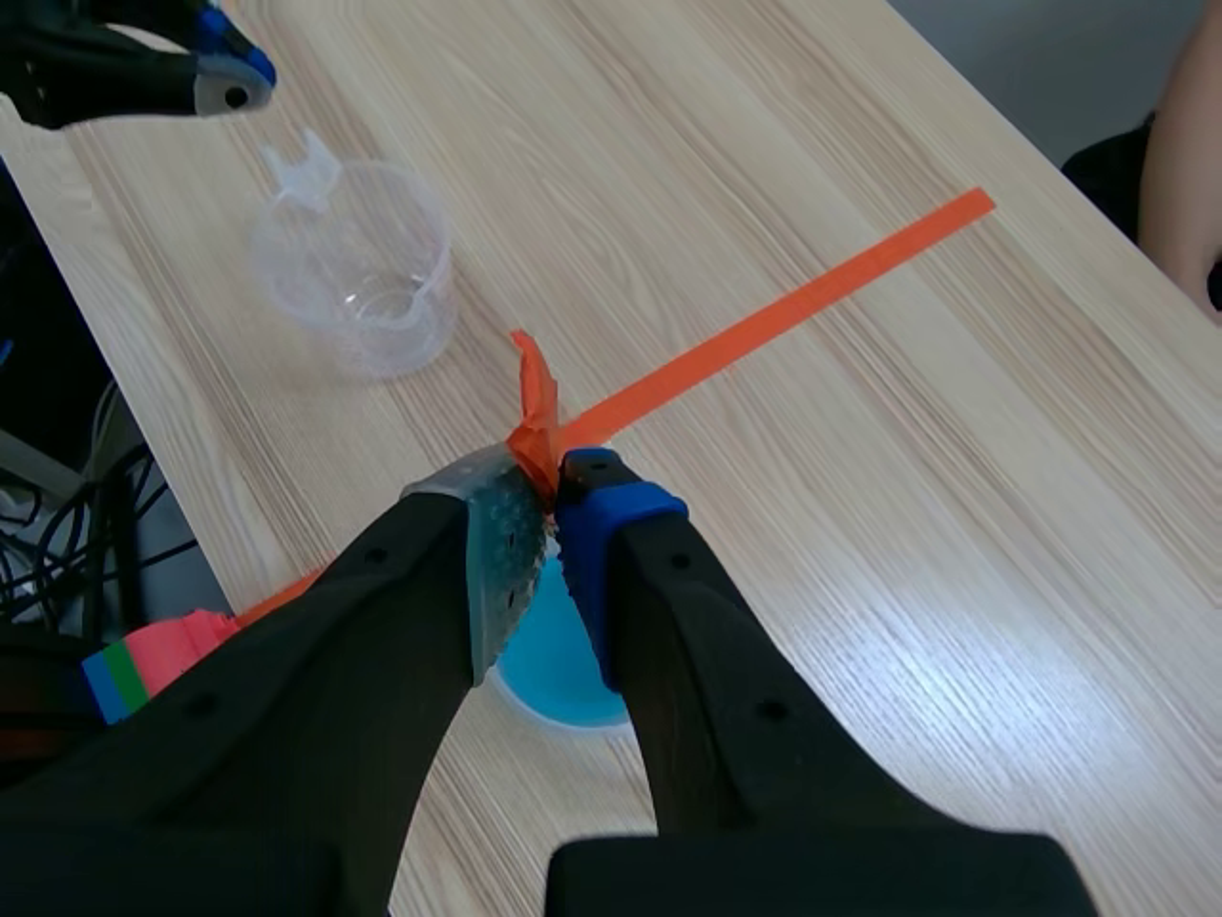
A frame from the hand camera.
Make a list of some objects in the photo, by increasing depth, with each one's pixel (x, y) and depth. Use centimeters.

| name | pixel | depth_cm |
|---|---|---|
| blue plastic lid | [548, 665] | 36.3 |
| clear plastic cup | [358, 253] | 44.3 |

